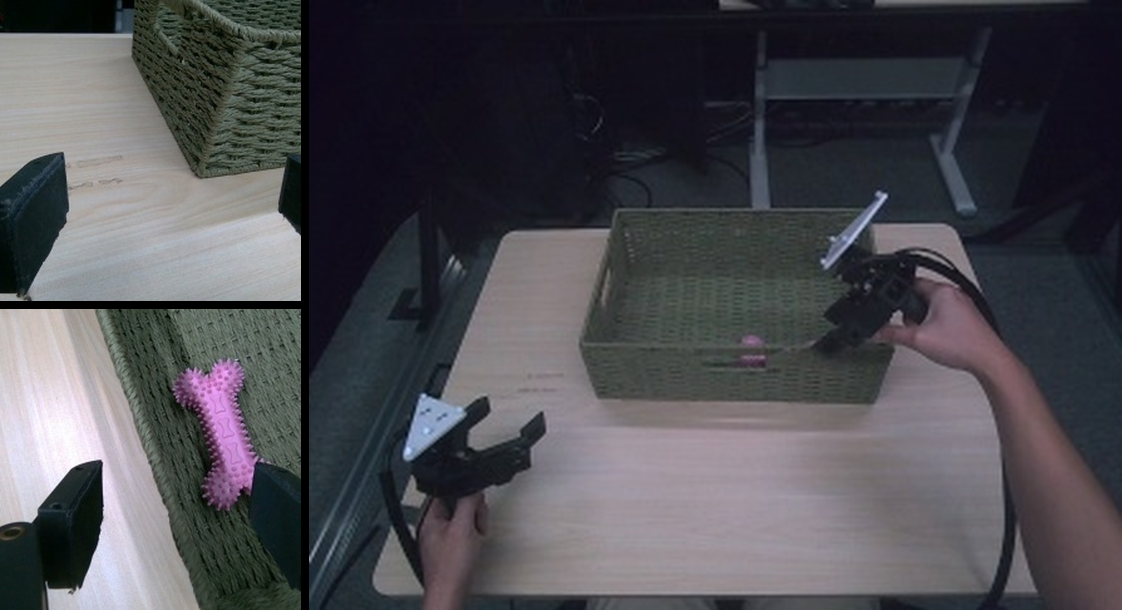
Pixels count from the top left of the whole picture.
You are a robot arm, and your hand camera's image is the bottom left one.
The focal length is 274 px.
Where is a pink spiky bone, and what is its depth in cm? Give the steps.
Position in the image: (223, 435)
Endpoints: (205, 373), (240, 492)
Span in the image = sqrt((240 - 205)**2 + (492 - 373)**2) = 124 px
Physical span ~ 9.8 cm
Depth = focal length * physical span / span in the image = 274 * 9.8 / 124 = 21.7 cm
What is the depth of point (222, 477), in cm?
20.1
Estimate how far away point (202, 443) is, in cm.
23.7
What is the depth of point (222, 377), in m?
0.22
